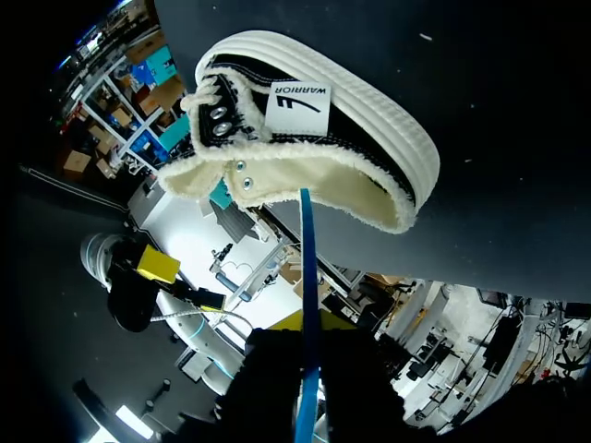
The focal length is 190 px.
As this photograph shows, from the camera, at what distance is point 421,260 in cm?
21.7

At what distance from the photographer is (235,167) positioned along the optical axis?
0.159 meters

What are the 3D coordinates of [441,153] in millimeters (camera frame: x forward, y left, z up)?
(95, -86, 53)

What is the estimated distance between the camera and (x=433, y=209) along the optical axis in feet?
0.458

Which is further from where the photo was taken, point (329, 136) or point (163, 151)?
point (163, 151)

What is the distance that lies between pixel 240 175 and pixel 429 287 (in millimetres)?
2017

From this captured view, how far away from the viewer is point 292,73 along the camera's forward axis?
0.294ft

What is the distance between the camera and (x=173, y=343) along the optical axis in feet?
8.043

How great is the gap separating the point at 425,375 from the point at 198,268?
15.738ft

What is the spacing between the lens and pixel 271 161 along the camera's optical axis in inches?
6.15

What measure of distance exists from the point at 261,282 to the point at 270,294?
4.910 feet

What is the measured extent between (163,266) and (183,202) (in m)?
3.878

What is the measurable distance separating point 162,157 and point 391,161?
381.3cm

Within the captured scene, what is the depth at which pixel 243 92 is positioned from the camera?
93 millimetres

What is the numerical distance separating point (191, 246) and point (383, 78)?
3.857 m

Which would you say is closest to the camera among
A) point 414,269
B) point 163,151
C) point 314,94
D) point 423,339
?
point 314,94

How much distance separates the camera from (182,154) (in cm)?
9.2

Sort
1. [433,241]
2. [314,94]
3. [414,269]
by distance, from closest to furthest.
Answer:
[314,94]
[433,241]
[414,269]

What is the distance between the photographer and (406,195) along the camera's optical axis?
0.096 metres

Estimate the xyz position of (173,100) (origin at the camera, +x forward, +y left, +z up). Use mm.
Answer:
(945, 1049, 1054)

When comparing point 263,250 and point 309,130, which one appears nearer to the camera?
point 309,130

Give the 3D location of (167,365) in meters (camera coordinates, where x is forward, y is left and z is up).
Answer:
(2.146, 2.470, -2.266)

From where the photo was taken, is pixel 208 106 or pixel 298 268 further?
pixel 298 268
